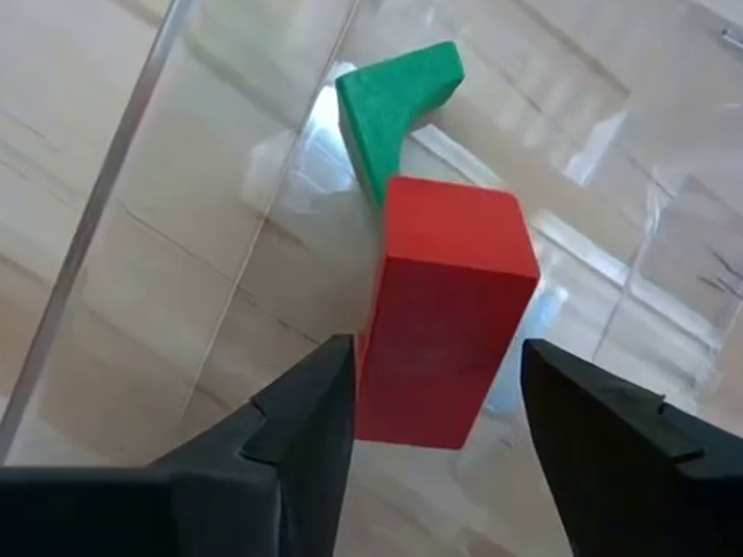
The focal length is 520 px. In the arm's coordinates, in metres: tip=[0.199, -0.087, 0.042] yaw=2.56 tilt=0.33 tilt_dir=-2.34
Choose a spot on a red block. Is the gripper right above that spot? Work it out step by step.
Red block: at (458, 272)
Where the gripper would land: (448, 356)
Offset right in the picture ≈ 0.000 m
Offset up in the picture ≈ 0.018 m
Picture right, in the arm's axes = (cos(yaw), sin(yaw)) = (cos(2.56), sin(2.56)) = (-0.836, 0.549)
Picture up, in the arm's axes = (-sin(yaw), cos(yaw)) = (-0.549, -0.836)
Move = offset right × picture right + offset up × picture up = 0.000 × (-0.836, 0.549) + 0.018 × (-0.549, -0.836) = (-0.010, -0.015) m
Target = tip + move = (0.199, -0.087) + (-0.010, -0.015) = (0.189, -0.102) m
Distance to move = √((-0.010)² + (-0.015)²) = 0.018 m
Lined up (within 0.02 m)? 0.018 < 0.02, so yes
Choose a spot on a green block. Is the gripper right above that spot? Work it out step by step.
Green block: at (394, 89)
Where the gripper would land: (448, 356)
Offset right in the picture ≈ -0.011 m
Offset up in the picture ≈ 0.059 m
Picture right, in the arm's axes = (cos(yaw), sin(yaw)) = (cos(2.56), sin(2.56)) = (-0.836, 0.549)
Picture up, in the arm's axes = (-sin(yaw), cos(yaw)) = (-0.549, -0.836)
Move = offset right × picture right + offset up × picture up = -0.011 × (-0.836, 0.549) + 0.059 × (-0.549, -0.836) = (-0.023, -0.055) m
Target = tip + move = (0.199, -0.087) + (-0.023, -0.055) = (0.176, -0.142) m
Distance to move = √((-0.023)² + (-0.055)²) = 0.060 m
Lined up (within 0.02 m)? 0.060 ≥ 0.02, so no
